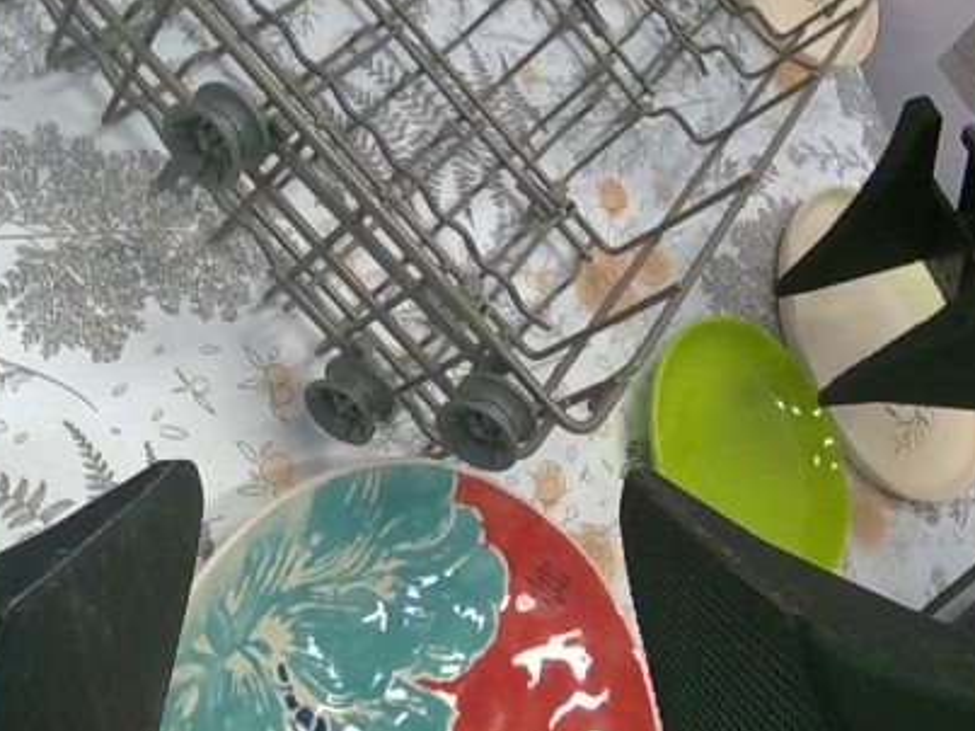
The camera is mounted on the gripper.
### Tapping the lime plate seen at (746, 436) on its left edge sends it which way, away from the centre or toward the centre of the image?
away from the centre

### Facing the same way as the lens, would the lime plate seen at (746, 436) be off to your right or left?
right

